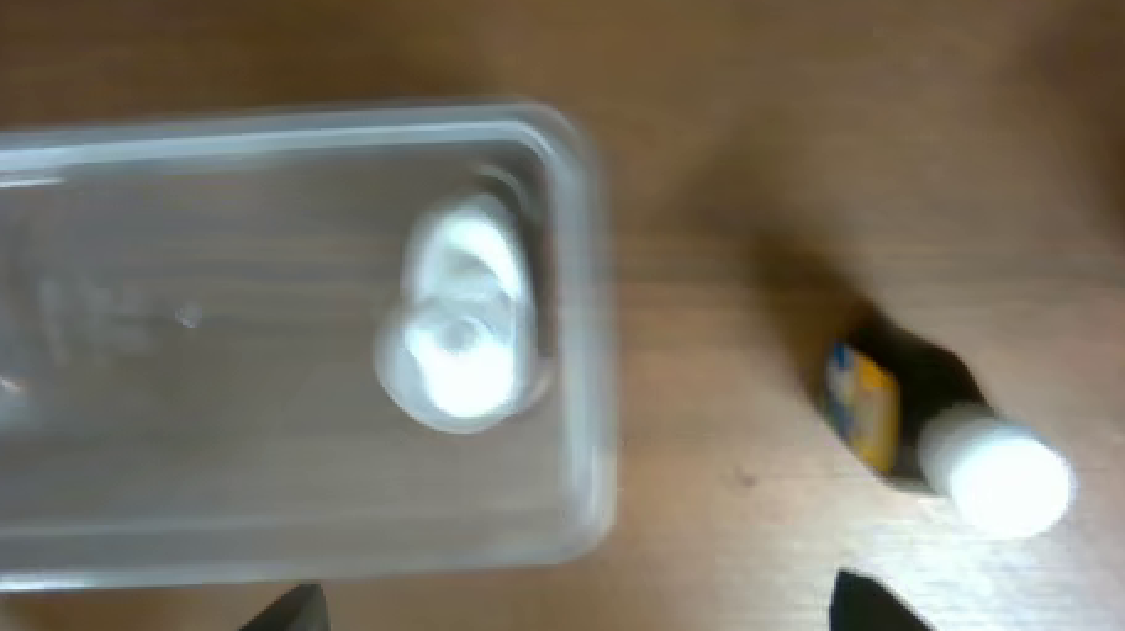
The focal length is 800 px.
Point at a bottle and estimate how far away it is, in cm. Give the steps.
Position in the image: (911, 415)
Edges: (898, 484), (983, 394)
Apparent span = sqrt((983 - 898)**2 + (484 - 394)**2) = 124 px
Real span ~ 3.9 cm
Distance from the camera = focal length * real span / apparent span = 800 * 3.9 / 124 = 25.2 cm
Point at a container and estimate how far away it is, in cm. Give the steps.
Position in the image: (82, 410)
Edges: (176, 125), (195, 580)
Apparent span = sqrt((195 - 176)**2 + (580 - 125)**2) = 455 px
Real span ~ 19.6 cm
Distance from the camera = focal length * real span / apparent span = 800 * 19.6 / 455 = 34.5 cm
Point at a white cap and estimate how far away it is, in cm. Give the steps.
Position in the image: (1005, 476)
Edges: (957, 511), (1031, 432)
Apparent span = sqrt((1031 - 957)**2 + (511 - 432)**2) = 108 px
Real span ~ 3.0 cm
Distance from the camera = focal length * real span / apparent span = 800 * 3.0 / 108 = 22.2 cm
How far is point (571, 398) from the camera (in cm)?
33.4
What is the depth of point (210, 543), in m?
0.349
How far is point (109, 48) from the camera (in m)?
0.303
